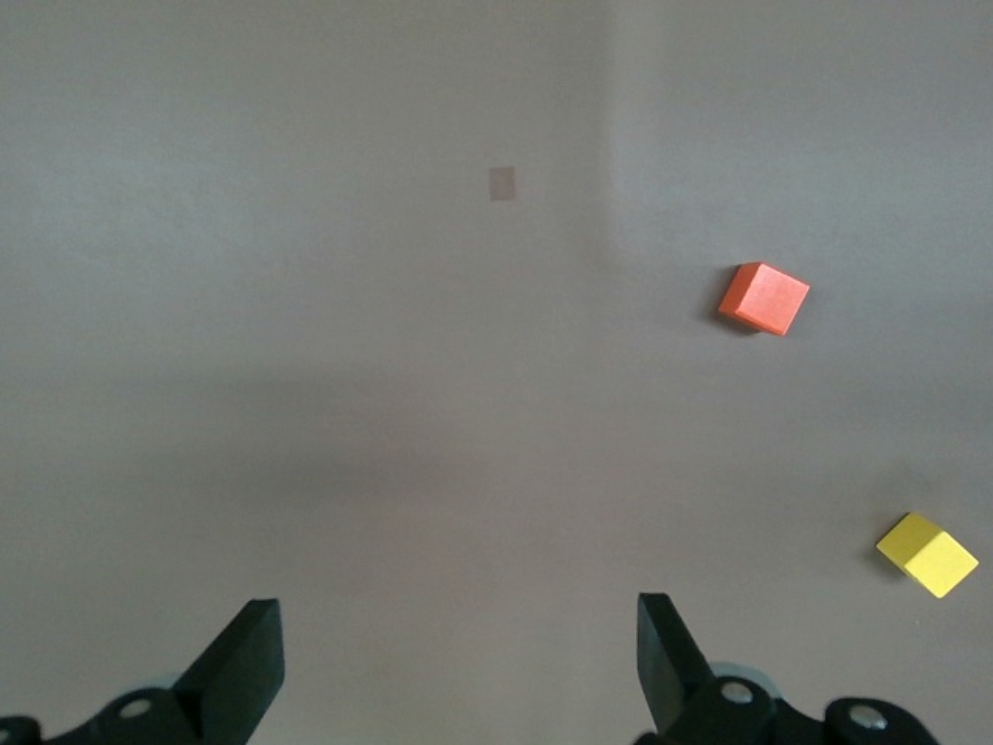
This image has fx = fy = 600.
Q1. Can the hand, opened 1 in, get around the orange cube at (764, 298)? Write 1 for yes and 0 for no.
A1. 0

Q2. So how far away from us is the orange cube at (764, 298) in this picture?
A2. 20.5 in

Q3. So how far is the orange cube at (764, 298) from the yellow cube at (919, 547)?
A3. 11.1 in

